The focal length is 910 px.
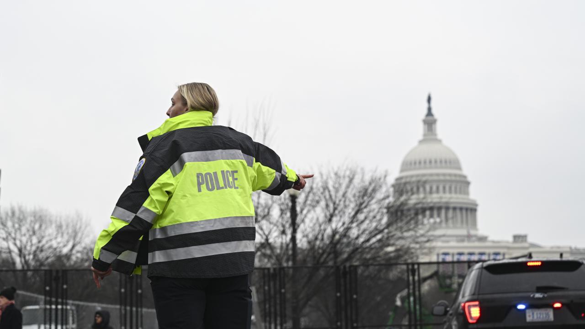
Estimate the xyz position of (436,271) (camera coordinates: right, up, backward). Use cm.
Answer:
(298, -221, -1883)

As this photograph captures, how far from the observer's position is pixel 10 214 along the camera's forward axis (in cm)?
4944

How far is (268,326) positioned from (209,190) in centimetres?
1373

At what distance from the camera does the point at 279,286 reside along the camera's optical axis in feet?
57.4

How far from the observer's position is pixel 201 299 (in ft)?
13.8

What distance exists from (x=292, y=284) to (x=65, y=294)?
633cm

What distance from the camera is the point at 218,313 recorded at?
166 inches

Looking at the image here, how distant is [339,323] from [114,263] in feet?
45.2

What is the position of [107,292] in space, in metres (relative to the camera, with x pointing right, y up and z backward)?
(-4.38, -3.04, -21.53)

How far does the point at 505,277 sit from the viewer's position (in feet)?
28.2

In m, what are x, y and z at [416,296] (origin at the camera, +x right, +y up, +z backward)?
(2.53, -2.70, -18.56)

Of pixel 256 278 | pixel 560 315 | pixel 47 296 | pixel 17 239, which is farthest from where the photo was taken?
pixel 17 239

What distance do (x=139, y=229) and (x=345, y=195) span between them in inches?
1000

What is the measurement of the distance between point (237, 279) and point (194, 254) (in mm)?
252

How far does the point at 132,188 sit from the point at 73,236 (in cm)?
4864

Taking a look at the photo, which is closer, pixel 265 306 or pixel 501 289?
pixel 501 289

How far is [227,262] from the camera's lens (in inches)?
165

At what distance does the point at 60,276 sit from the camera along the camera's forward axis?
17266 millimetres

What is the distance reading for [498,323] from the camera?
8359 millimetres

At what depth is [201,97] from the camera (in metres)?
4.49

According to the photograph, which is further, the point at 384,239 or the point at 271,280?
the point at 384,239

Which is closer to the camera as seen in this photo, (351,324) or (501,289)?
(501,289)

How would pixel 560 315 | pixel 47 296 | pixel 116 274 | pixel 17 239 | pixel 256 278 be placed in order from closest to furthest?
pixel 560 315 → pixel 47 296 → pixel 256 278 → pixel 116 274 → pixel 17 239
